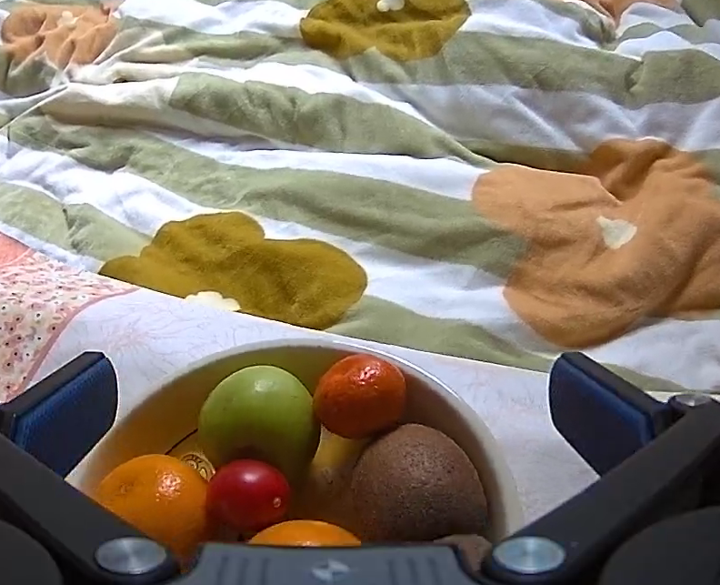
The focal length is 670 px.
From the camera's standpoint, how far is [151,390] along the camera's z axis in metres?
0.318

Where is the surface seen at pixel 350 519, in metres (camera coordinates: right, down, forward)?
(-0.003, 0.095, 0.272)

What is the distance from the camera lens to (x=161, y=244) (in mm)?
714

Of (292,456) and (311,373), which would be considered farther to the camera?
(311,373)

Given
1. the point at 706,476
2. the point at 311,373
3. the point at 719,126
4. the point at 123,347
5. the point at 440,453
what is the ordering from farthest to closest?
the point at 719,126 > the point at 123,347 > the point at 311,373 > the point at 440,453 > the point at 706,476

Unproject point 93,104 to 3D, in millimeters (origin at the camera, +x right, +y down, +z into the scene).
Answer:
(-373, -256, 870)

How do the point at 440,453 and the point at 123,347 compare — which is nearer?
the point at 440,453

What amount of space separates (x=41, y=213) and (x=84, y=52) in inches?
13.07

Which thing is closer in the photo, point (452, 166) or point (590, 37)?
point (452, 166)

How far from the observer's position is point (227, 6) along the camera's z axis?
985 millimetres

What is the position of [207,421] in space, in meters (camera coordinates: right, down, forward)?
(-0.066, 0.058, 0.292)

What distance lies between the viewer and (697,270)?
0.560 metres

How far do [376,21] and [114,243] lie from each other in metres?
0.456

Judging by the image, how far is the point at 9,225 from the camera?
0.777 meters

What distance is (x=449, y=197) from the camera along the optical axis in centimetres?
65.1

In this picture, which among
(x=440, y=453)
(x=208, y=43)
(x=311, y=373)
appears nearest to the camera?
(x=440, y=453)

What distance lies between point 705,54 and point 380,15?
0.433 m

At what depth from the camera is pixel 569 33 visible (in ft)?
2.430

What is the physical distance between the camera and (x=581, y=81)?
2.281ft

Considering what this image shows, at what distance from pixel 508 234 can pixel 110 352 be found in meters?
0.375

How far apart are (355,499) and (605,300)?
368 mm

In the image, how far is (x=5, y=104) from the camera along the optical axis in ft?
3.117

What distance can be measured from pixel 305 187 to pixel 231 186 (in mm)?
100
